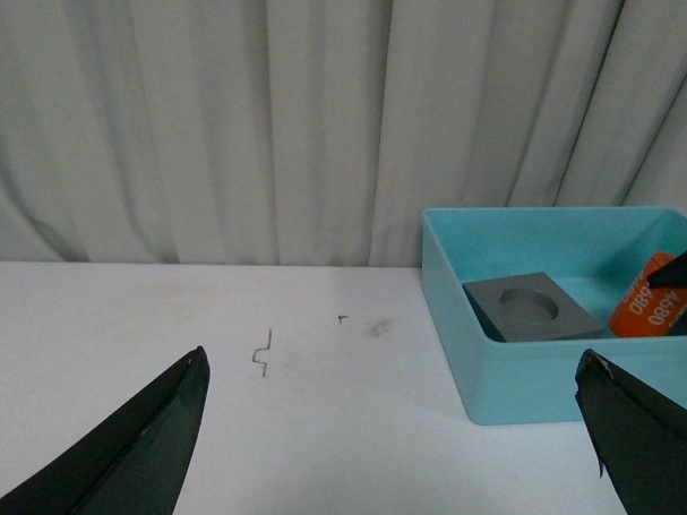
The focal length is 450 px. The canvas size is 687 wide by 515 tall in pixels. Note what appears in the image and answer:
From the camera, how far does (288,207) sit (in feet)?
1.821

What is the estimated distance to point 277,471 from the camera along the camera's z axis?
362 mm

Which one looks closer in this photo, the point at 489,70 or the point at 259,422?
the point at 259,422

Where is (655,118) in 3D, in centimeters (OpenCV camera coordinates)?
(35.0, -15.6, 50.3)

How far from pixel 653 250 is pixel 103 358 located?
668 millimetres

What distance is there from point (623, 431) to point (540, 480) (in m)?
0.324

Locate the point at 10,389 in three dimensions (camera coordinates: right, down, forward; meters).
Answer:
(-0.321, 0.128, 0.430)

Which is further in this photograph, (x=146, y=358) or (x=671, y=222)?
(x=671, y=222)

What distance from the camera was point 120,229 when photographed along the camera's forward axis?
0.574 metres

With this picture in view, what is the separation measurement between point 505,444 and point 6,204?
0.623 m

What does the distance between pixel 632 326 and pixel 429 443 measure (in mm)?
231

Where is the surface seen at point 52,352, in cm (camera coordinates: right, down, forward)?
(-30.8, 10.1, 47.2)

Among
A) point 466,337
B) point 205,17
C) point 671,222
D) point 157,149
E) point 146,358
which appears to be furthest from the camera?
point 671,222

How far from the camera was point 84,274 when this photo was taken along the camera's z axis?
0.595 meters

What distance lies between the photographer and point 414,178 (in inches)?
20.87

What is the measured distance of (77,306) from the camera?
1.762 feet

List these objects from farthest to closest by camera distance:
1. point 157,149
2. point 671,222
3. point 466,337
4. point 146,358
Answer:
point 671,222 → point 157,149 → point 146,358 → point 466,337

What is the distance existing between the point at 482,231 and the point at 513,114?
0.138m

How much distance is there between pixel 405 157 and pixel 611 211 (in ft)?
0.878

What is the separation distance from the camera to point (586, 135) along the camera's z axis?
51.0 cm

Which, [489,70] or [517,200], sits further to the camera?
[517,200]

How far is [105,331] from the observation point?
50.1 cm

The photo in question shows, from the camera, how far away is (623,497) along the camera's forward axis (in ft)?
0.284
